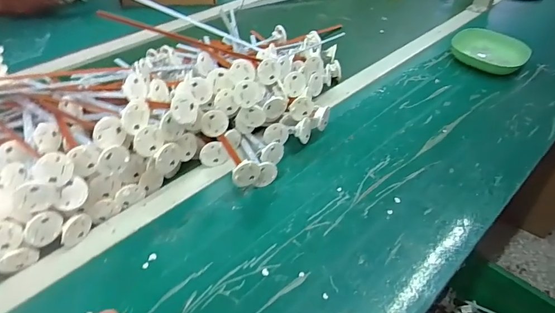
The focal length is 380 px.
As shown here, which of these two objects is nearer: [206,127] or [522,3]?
[206,127]

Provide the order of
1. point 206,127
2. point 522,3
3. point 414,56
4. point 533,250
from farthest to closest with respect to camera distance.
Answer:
point 533,250 > point 522,3 > point 414,56 > point 206,127

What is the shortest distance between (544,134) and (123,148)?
60.8 cm

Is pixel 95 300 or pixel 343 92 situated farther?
pixel 343 92

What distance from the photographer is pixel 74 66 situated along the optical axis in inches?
28.04

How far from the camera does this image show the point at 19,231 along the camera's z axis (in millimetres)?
405

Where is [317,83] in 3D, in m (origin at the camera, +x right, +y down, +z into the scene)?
(0.068, -0.123, 0.647)

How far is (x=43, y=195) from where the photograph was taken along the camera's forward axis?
401 mm

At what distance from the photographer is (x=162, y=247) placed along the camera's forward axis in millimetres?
454

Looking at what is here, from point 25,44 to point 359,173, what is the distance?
0.734m

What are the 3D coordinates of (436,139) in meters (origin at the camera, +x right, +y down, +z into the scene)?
(0.250, -0.027, 0.601)

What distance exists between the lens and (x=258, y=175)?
50.2cm

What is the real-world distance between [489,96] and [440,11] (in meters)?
0.353

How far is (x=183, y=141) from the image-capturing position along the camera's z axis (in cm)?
53.5

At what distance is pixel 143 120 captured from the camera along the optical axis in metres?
0.464

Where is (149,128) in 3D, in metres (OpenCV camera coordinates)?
(-0.155, -0.033, 0.462)

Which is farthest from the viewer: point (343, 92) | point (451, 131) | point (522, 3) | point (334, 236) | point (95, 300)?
point (522, 3)

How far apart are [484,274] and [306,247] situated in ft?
2.117

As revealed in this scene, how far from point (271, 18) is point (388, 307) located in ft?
2.319

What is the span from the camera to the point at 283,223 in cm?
48.4

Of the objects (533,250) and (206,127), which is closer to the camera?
(206,127)

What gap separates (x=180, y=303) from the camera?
0.408 metres

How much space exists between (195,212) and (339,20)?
2.055 ft
